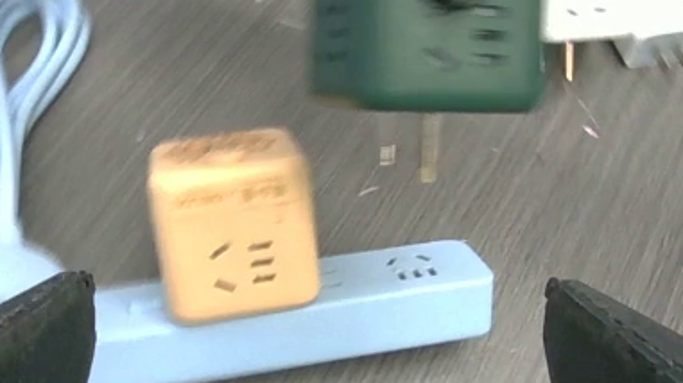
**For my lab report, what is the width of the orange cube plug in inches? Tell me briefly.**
Close to 2.2 in.

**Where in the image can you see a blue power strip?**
<388, 296>

